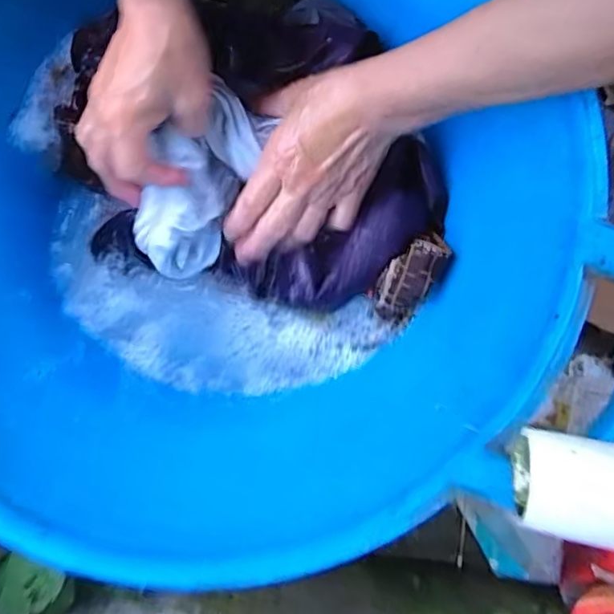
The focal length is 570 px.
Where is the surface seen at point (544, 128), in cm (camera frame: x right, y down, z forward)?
(13.2, -10.3, 31.0)

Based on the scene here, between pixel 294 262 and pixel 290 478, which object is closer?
pixel 290 478

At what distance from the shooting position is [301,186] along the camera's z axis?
352 mm

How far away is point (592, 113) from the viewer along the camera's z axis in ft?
0.927

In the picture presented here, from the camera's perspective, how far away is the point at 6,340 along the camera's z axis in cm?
37.0

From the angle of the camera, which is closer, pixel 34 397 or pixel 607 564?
pixel 34 397

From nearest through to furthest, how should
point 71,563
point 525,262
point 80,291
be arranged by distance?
point 71,563 → point 525,262 → point 80,291

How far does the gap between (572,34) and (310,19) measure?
7.83 inches

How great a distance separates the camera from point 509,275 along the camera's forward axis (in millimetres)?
336

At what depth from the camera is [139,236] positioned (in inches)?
15.11

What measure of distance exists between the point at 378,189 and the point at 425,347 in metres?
0.106

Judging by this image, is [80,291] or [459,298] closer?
[459,298]

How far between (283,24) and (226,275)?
0.188 metres

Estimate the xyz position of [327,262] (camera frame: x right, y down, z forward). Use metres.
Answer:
(0.012, -0.034, 0.384)

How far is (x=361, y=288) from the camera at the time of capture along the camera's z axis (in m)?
0.386

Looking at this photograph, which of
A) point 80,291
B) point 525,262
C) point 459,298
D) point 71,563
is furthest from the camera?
point 80,291

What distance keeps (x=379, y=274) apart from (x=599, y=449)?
0.227 meters

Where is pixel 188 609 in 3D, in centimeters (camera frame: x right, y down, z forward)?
(-7.8, 18.2, 40.9)

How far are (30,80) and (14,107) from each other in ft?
0.075

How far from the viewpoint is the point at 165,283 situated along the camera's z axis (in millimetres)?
422

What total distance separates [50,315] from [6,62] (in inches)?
7.13

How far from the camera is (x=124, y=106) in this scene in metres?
0.298

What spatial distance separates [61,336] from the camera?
40.4 centimetres
